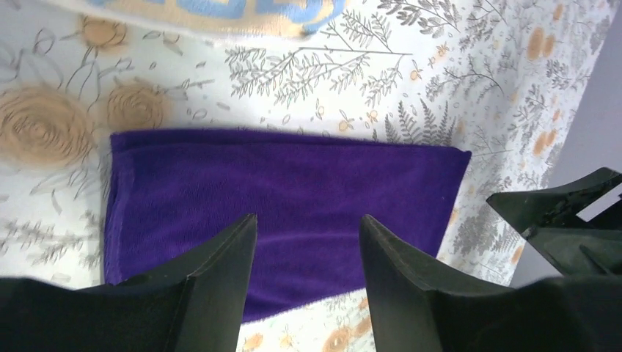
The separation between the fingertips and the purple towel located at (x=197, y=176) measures 8.2 centimetres.
